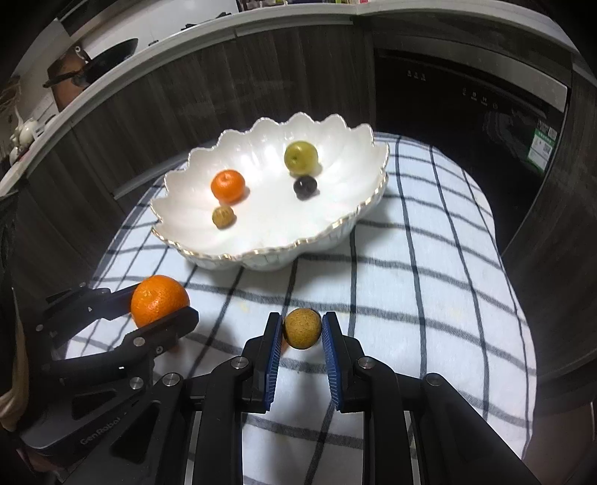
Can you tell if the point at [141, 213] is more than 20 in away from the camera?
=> no
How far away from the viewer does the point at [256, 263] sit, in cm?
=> about 16.8 cm
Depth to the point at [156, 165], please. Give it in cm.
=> about 60.7 cm
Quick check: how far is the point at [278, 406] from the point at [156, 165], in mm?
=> about 772 mm
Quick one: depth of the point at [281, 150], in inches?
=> about 13.0 in
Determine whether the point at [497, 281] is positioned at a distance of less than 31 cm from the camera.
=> yes
